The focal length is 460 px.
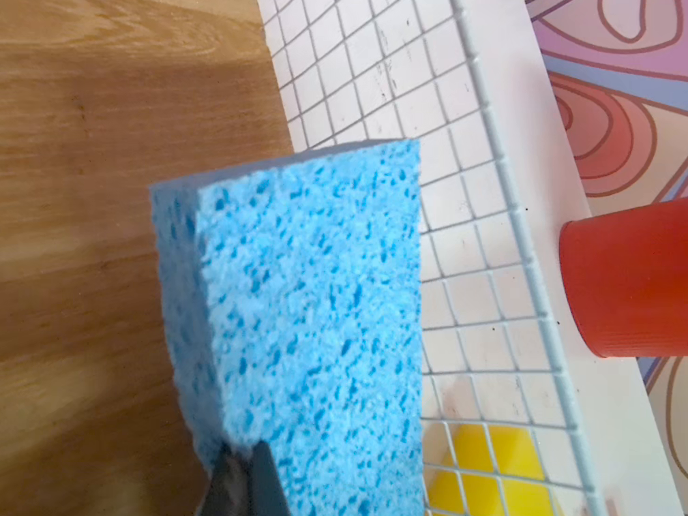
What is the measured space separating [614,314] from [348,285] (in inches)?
13.38

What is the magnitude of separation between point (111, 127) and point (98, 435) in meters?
0.07

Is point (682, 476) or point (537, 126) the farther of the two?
point (682, 476)

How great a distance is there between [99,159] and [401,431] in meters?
0.10

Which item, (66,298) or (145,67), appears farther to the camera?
(145,67)

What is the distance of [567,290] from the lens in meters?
0.40

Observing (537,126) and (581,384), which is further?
(537,126)

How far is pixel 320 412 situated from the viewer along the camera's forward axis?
0.11 metres

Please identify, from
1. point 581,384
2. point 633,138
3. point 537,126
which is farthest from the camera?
point 633,138

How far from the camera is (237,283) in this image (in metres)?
0.08

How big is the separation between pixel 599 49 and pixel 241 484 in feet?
1.90

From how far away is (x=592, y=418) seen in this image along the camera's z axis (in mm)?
389

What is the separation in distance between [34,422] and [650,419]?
530mm

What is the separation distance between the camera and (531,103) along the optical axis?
44.2cm

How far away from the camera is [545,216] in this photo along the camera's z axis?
15.94 inches

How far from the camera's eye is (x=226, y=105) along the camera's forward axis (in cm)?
14.8

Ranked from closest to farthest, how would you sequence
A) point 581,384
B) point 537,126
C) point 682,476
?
point 581,384 → point 537,126 → point 682,476

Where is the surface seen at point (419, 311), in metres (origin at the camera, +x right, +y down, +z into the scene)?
(0.018, 0.012, 0.129)

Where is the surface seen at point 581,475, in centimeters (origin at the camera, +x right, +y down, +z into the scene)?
(5.7, 5.0, 13.7)

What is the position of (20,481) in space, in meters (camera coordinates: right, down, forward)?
(-0.067, 0.044, 0.088)

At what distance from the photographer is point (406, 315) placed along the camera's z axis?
12.5cm

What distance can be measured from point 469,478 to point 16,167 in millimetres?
205

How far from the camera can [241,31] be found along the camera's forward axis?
160 mm
